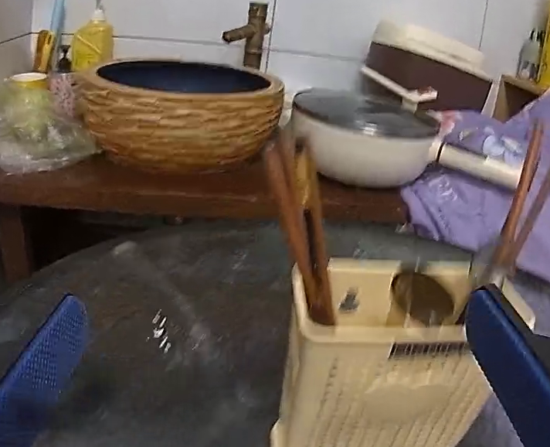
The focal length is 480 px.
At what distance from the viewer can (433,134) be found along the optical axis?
80.5 cm

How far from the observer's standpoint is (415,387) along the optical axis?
263 mm

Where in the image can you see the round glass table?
(139, 417)

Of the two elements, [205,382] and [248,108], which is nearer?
[205,382]

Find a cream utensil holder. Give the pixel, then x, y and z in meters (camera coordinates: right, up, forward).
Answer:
(371, 385), at (0.055, -0.095, 0.260)

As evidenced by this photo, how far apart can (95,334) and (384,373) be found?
0.960 feet

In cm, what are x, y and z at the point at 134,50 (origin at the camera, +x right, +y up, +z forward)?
(-33.8, 40.4, 104.3)

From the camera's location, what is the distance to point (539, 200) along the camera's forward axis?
0.944ft

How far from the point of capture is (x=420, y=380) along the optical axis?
0.26 m

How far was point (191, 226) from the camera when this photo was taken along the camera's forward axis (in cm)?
65.0

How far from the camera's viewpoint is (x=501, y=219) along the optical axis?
0.78 m

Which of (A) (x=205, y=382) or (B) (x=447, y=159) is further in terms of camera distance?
(B) (x=447, y=159)

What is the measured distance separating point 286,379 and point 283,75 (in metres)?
0.95

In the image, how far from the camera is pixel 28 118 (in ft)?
2.38

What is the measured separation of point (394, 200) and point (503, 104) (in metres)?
0.70

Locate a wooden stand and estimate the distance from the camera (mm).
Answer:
(156, 189), 731 mm

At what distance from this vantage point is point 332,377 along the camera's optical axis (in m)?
0.25

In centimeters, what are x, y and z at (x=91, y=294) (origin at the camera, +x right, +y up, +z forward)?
(-19.7, -8.1, 48.4)

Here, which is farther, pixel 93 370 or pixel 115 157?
pixel 115 157

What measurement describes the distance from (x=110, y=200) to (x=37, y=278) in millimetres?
250

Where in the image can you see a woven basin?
[181, 119]

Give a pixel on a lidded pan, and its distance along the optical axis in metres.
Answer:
(367,138), 0.760 metres
